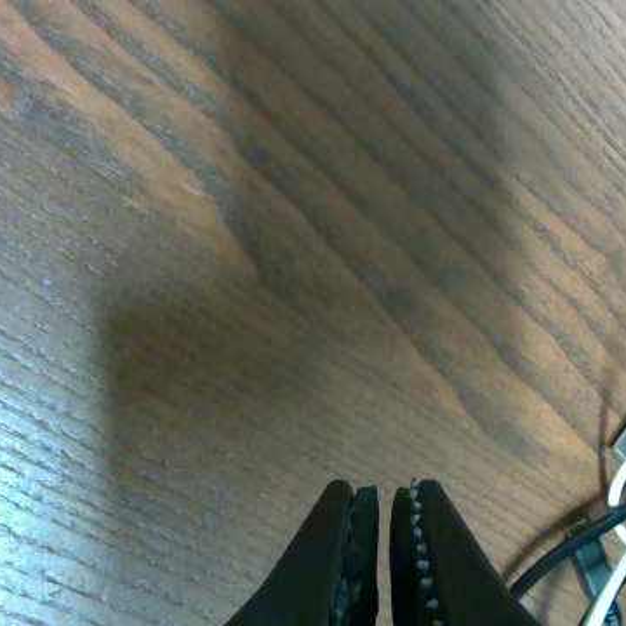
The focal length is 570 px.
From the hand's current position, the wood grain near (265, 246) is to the left.
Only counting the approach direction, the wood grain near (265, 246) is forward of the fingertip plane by sixty-three millimetres.
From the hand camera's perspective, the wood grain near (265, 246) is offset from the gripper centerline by twenty-five millimetres up.
